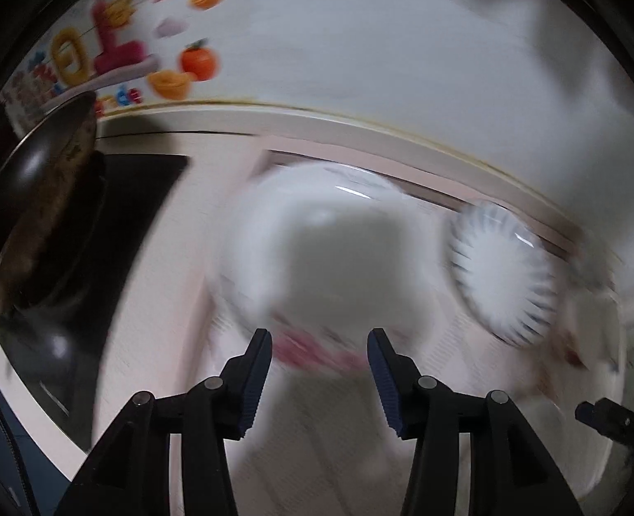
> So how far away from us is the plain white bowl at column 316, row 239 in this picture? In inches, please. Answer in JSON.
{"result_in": 10.4}
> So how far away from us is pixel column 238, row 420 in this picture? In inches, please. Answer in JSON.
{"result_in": 2.6}
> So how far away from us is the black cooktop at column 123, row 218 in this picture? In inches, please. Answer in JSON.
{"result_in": 9.9}
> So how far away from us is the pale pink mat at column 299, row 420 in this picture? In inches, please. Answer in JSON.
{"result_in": 7.6}
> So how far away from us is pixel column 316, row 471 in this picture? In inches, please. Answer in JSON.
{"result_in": 6.8}
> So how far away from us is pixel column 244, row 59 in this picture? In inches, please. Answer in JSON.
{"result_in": 8.9}
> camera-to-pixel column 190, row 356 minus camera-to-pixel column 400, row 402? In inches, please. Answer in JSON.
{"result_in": 5.3}
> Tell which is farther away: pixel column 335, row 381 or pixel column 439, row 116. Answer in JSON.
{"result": "pixel column 439, row 116"}
